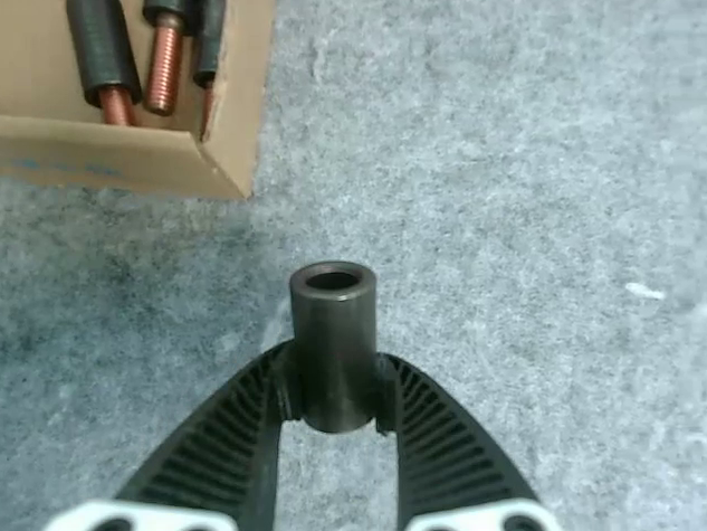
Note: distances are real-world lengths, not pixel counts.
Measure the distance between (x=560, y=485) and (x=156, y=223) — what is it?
15.7 centimetres

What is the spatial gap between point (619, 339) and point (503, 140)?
76 mm

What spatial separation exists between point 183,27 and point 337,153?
0.066 metres

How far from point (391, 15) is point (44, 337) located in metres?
0.162

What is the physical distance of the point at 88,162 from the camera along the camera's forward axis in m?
0.145

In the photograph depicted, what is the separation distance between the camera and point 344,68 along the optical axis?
17.7cm

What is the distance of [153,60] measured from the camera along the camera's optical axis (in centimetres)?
17.0

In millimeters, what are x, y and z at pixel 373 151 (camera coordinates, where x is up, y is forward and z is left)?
(39, 173, -7)

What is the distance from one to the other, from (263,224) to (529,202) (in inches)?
3.57

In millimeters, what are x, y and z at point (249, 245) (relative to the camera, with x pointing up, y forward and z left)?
(7, 172, 35)

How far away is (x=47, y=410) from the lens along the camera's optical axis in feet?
0.552

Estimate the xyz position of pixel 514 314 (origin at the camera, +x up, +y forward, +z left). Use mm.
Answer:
(-16, 165, -53)

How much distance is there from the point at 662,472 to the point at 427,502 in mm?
118

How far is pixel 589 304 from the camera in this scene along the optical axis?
16.4 centimetres

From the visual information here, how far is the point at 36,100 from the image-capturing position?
181 mm

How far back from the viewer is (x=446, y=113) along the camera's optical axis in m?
0.174

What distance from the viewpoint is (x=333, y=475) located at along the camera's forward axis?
6.33 inches

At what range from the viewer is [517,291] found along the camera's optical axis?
16.5 cm
